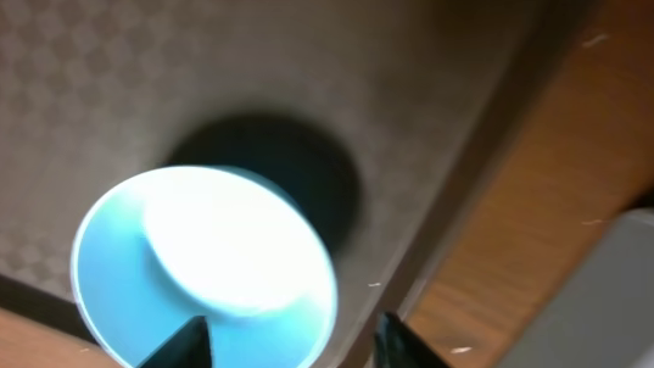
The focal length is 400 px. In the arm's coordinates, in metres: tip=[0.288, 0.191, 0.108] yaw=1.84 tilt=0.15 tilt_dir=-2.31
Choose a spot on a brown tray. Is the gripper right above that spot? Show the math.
Brown tray: at (144, 82)
Where the gripper would land: (306, 203)
Offset right in the image ~ -0.081 m
Offset up in the image ~ 0.061 m
Image right, in the arm's axes = (cos(yaw), sin(yaw)) = (cos(1.84), sin(1.84)) = (-0.266, 0.964)
Image up, in the arm's axes = (-sin(yaw), cos(yaw)) = (-0.964, -0.266)
Move = offset right * image right + offset up * image up = -0.081 * (-0.266, 0.964) + 0.061 * (-0.964, -0.266) = (-0.037, -0.094) m
New position = tip + move = (0.288, 0.191) + (-0.037, -0.094) = (0.251, 0.097) m
Distance to move = sqrt((-0.037)**2 + (-0.094)**2) = 0.101 m
Lined up (within 0.02 m)? 0.101 >= 0.02, so no
